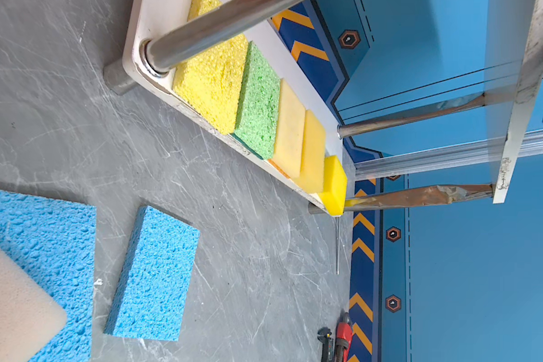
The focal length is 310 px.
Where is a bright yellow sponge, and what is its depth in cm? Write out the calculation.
Pixel: (335, 183)
Edges: (330, 214), (336, 156)
Size in pixels = sqrt((336 - 330)^2 + (214 - 156)^2) = 58 px
Physical size ≈ 10.5 cm
Distance = focal length * physical size / size in pixels = 310 * 10.5 / 58 = 56.1 cm
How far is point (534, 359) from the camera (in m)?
0.687
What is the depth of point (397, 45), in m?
0.642
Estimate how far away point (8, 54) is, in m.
0.237
